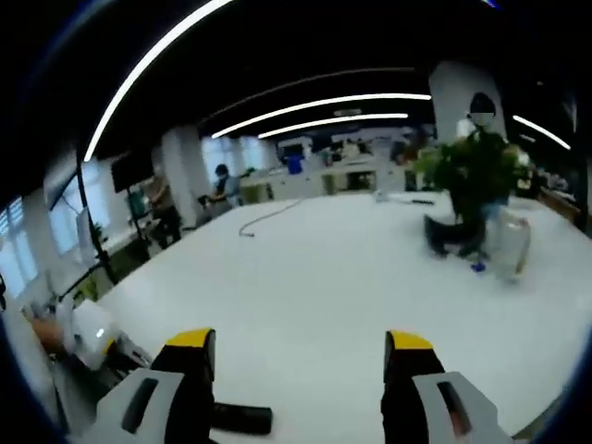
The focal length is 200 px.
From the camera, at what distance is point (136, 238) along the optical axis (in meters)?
1.65

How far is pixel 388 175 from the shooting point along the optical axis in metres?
2.38

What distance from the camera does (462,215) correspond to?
383 millimetres

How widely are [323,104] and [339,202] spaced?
3949 mm

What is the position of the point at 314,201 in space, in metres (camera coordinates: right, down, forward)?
(0.094, -0.199, 1.092)

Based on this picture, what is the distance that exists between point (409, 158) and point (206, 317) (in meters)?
3.05

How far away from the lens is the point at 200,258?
0.64m

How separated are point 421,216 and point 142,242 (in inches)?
96.75

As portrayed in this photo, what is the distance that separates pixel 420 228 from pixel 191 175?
13.900ft

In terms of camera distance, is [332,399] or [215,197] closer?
[332,399]

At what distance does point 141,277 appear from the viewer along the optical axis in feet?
1.89

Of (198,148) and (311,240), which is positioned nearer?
(311,240)

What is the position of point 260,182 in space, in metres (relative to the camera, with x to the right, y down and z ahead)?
(-0.598, -0.870, 3.053)

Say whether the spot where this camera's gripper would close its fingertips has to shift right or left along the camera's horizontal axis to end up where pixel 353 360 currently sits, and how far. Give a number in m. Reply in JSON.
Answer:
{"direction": "right", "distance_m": 0.066}

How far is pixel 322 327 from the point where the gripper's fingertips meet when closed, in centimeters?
18.9

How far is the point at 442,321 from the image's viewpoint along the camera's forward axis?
227 millimetres

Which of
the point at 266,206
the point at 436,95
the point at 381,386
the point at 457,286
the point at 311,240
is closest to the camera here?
the point at 381,386

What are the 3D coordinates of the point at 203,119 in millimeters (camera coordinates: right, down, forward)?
(-2208, -2761, 3650)

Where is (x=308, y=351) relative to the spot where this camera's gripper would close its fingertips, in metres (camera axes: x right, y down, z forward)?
(0.005, 0.113, 0.122)

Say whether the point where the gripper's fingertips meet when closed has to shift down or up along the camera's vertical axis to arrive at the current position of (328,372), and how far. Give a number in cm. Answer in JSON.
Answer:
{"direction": "down", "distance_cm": 12.4}

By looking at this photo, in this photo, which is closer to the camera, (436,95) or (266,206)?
(266,206)

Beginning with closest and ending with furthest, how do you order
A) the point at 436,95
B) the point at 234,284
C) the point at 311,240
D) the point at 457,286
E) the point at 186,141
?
the point at 457,286
the point at 234,284
the point at 311,240
the point at 436,95
the point at 186,141

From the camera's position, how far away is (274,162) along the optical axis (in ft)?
15.53

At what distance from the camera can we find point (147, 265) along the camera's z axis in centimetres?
66.7

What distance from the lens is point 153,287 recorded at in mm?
493

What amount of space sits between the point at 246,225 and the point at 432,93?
4139 mm

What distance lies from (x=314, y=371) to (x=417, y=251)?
0.38 meters
